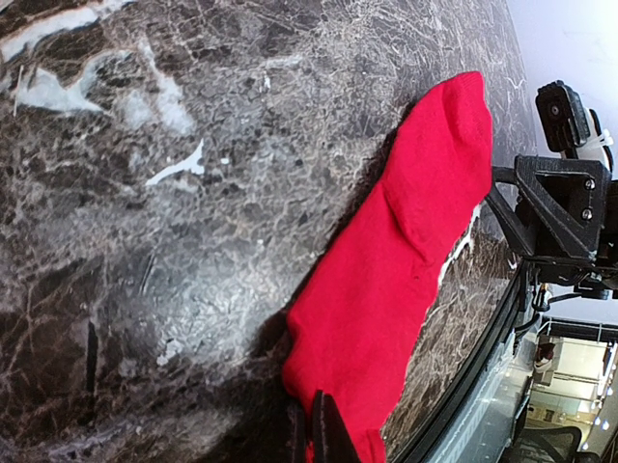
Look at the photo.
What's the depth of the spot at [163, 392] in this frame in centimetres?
7.3
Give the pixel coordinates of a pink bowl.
Not in this picture
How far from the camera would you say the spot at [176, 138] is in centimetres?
7.4
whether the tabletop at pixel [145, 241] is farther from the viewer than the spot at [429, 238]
No
